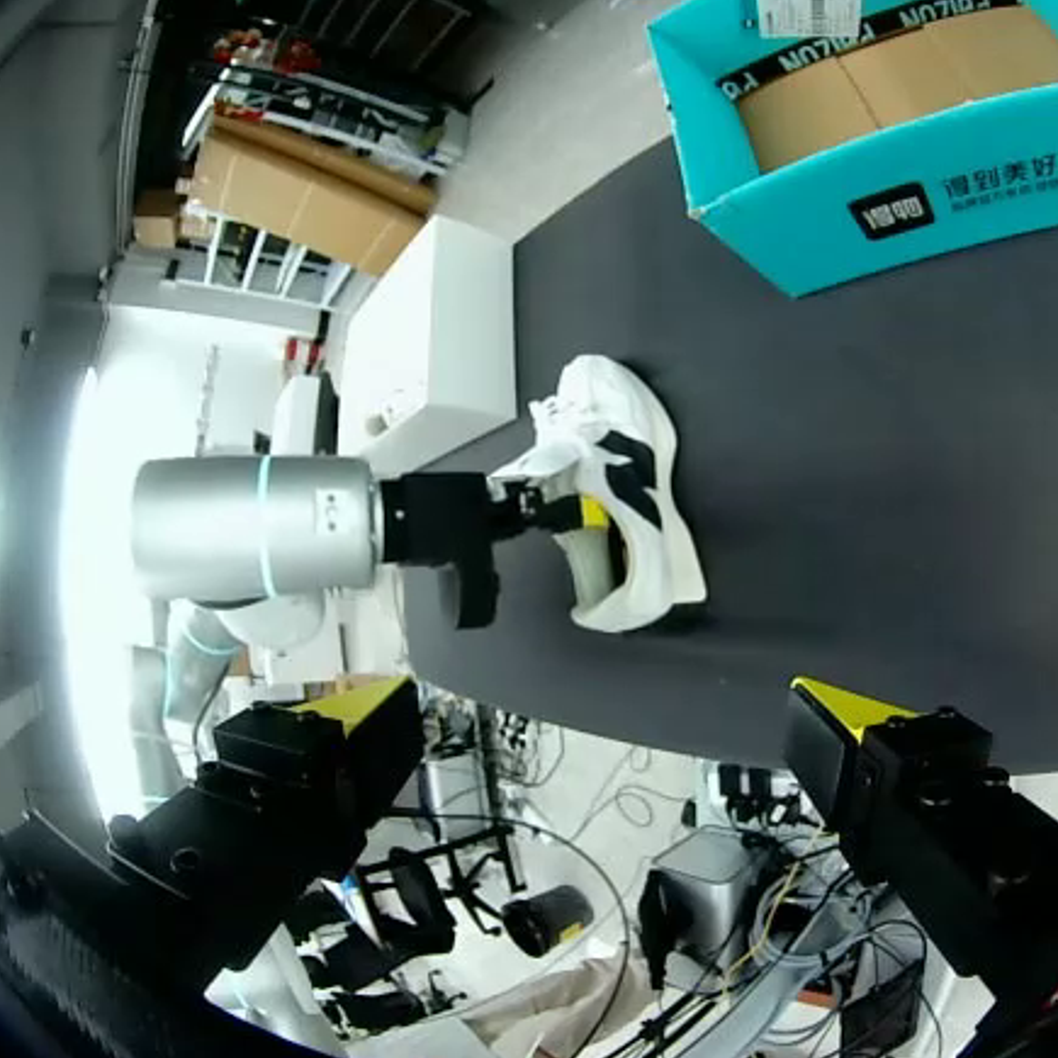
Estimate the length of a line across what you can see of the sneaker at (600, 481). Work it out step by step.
Actual span: about 22.7 cm
Edges: (554, 397), (671, 608)
Span in the image = sqrt((671 - 554)^2 + (608 - 397)^2) = 241 px
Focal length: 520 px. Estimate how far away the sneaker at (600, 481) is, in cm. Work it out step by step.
Depth = focal length * actual span / span in the image = 520 * 22.7 / 241 = 49.0 cm
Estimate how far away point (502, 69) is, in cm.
264.6
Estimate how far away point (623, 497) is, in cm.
44.2
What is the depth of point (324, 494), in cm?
29.5
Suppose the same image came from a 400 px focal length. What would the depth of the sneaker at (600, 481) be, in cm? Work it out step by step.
Depth = focal length * actual span / span in the image = 400 * 22.7 / 241 = 37.7 cm
